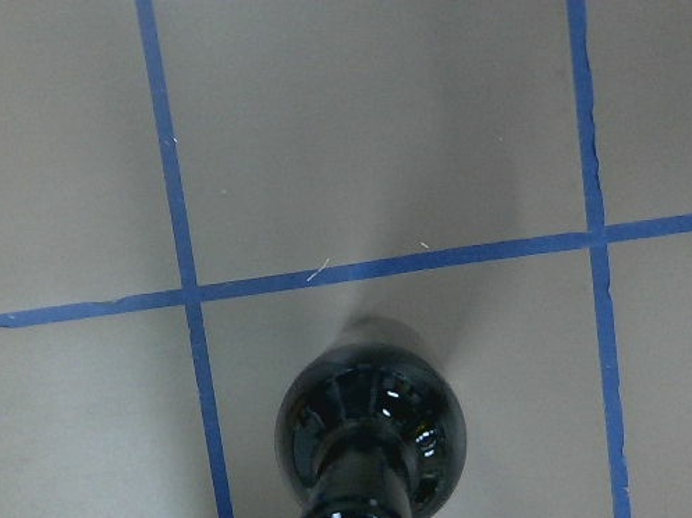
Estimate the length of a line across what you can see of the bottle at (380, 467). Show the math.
Physical size ≈ 6.3 cm
Edge pixels: (290, 481), (464, 456)
Apparent size = √((464 − 290)² + (481 − 456)²) = 176 px
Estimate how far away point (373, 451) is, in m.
0.189
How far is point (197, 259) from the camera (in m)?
0.390
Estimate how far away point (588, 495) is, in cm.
38.2
